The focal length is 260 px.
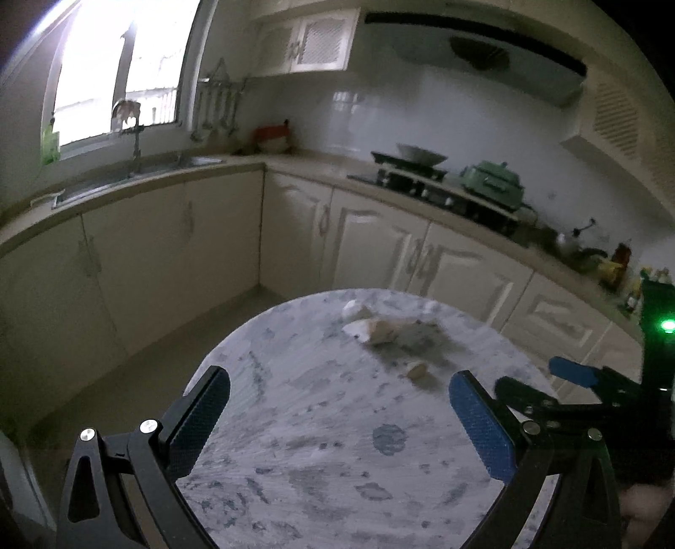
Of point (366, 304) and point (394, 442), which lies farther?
point (366, 304)

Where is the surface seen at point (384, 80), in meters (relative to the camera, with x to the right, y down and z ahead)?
(0.264, -1.272, 1.198)

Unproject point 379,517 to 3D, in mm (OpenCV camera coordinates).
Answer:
(40, 225, 197)

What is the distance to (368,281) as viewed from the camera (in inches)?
47.34

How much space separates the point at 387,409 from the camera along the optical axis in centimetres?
31.6

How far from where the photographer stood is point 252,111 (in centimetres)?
147.0

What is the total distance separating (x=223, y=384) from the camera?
10.4 centimetres

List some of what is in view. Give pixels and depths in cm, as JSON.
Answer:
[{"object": "tap", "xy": [135, 156], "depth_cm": 93.6}, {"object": "round marble-patterned table", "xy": [321, 444], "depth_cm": 26.3}, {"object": "wok", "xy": [422, 154], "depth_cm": 101.7}, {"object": "green pot", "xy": [494, 182], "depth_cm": 83.0}]

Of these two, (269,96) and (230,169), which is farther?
(269,96)

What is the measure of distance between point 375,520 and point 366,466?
66 mm

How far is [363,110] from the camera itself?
1353mm

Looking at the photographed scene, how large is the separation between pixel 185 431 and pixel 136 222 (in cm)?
102.5

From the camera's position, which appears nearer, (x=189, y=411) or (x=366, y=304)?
(x=189, y=411)

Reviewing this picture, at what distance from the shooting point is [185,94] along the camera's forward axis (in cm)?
108.6

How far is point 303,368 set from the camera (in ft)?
1.146

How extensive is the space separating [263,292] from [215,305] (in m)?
0.325

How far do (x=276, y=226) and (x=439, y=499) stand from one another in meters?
1.346

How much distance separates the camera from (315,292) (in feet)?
4.595
